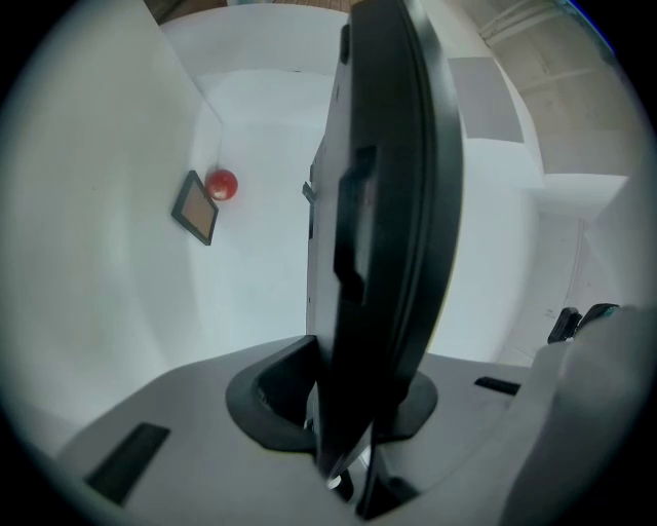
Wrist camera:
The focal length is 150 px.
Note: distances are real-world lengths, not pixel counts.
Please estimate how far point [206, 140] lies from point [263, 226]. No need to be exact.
Close to 34 cm.
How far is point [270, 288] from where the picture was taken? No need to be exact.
Maybe 48 cm.
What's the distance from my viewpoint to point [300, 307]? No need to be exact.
The camera is 52 cm from point [300, 307].
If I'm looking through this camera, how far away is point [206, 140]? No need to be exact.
Looks like 33 cm.
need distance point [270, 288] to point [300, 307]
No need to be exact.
Just about 12 cm.
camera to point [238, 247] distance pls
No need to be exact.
Around 43 cm.
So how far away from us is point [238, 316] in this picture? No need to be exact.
Depth: 48 cm.
